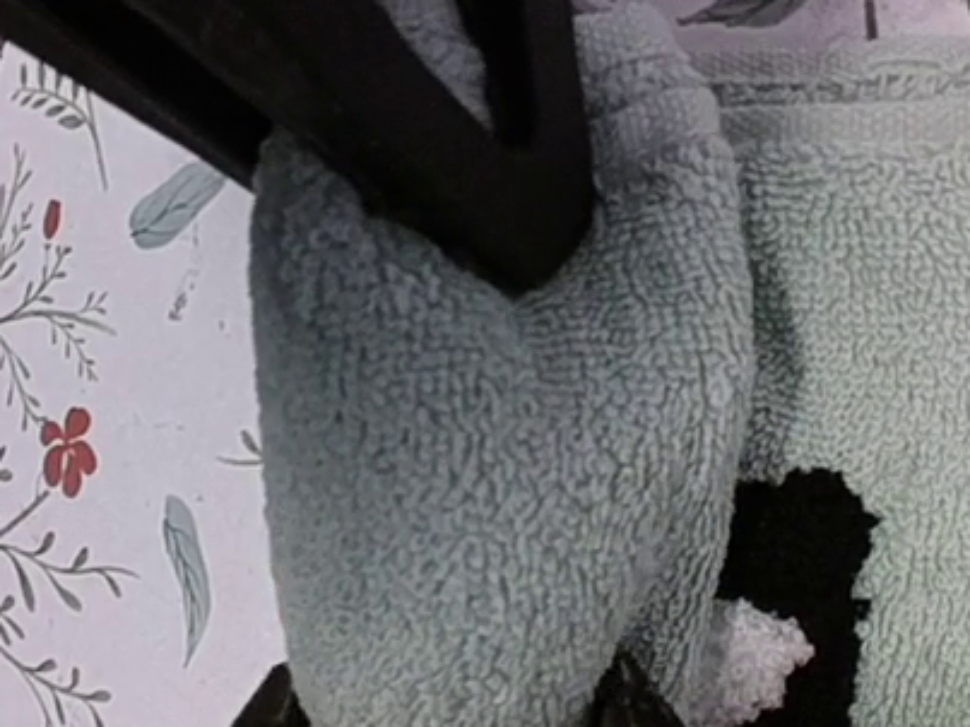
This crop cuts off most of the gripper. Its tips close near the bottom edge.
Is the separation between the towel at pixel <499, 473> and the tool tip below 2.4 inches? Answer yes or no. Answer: yes
